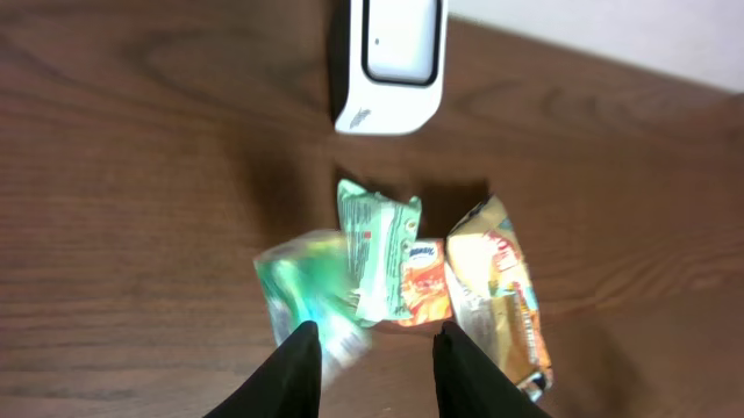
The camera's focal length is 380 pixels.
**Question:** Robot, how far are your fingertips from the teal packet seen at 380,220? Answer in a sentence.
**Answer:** Measured from the fingertips, the teal packet seen at 380,220 is 22 cm away.

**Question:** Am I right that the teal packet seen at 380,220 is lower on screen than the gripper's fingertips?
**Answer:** No.

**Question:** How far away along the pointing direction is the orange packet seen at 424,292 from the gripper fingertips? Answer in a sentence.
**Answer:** The orange packet seen at 424,292 lies ahead of the gripper tips, along the gripper axis, by 20 cm.

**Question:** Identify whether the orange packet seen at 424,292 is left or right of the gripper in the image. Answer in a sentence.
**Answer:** Aligning the TCP with the orange packet seen at 424,292 requires a shift to the right.

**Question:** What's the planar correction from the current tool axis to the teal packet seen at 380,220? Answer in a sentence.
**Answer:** In gripper coordinates, pointing the fingers straight at the teal packet seen at 380,220 calls for a shift of 1 cm right and 7 cm down.

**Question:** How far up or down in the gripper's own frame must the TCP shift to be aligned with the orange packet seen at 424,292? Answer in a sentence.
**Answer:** The TCP, moving up or down in the end effector's frame to center on the orange packet seen at 424,292, needs to go 14 cm down.

